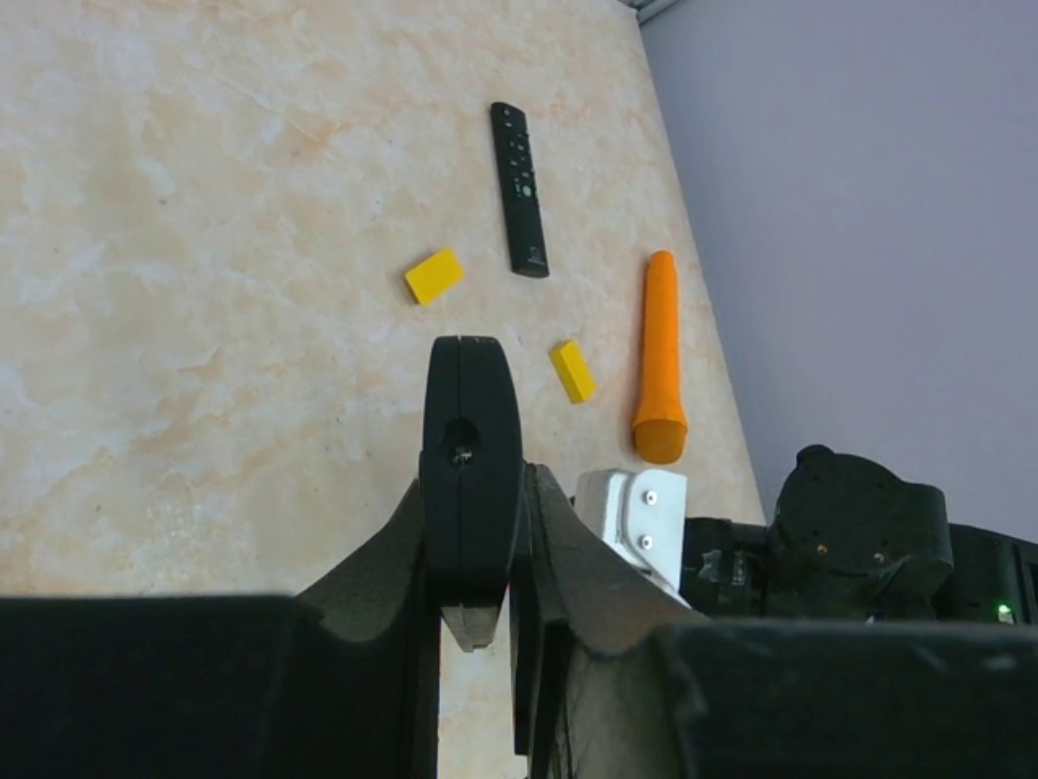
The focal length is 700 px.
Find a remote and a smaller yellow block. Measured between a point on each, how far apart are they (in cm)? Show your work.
Remote: pixel (508, 117), depth ~ 60.2 cm
Smaller yellow block: pixel (435, 275), depth ~ 49.4 cm
Offset across the image ~ 16.3 cm
Depth offset = 60.2 - 49.4 = 10.8 cm
Distance = sqrt(offset across the image**2 + depth offset**2) = sqrt(16.3**2 + 10.8**2) = 19.6 cm
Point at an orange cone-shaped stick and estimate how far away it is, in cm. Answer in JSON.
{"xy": [660, 421], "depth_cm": 63.5}
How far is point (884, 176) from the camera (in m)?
0.763
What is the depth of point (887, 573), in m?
0.305
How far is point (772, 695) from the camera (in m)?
0.039
